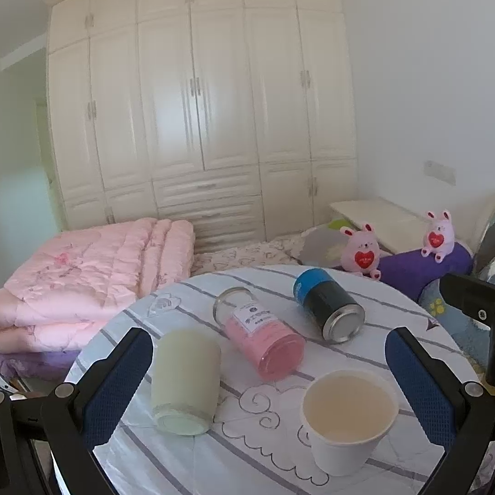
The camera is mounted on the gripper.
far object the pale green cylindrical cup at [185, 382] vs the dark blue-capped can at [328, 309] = the dark blue-capped can
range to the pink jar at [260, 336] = 0.302 metres
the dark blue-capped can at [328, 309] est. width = 0.060 metres
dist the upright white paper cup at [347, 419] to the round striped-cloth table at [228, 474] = 0.128 metres
